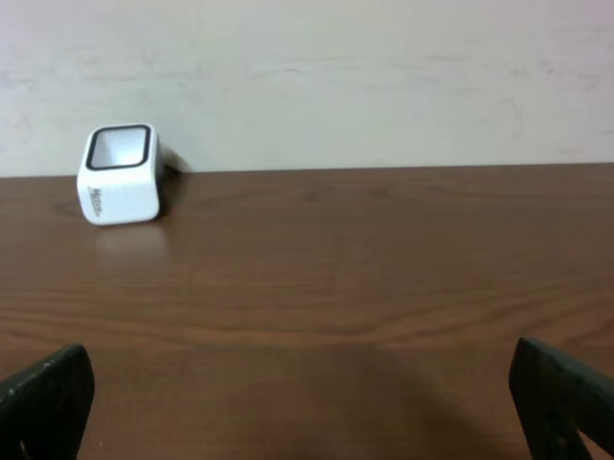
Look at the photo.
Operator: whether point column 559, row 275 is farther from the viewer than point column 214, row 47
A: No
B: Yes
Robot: A
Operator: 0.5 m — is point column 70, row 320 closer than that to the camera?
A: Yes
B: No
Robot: A
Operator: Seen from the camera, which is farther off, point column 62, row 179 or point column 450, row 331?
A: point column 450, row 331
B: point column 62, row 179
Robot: B
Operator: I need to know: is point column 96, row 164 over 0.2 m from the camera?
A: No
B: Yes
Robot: B
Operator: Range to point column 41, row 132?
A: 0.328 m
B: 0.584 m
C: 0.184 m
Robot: B
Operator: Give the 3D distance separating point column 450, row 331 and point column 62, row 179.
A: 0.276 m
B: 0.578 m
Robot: B
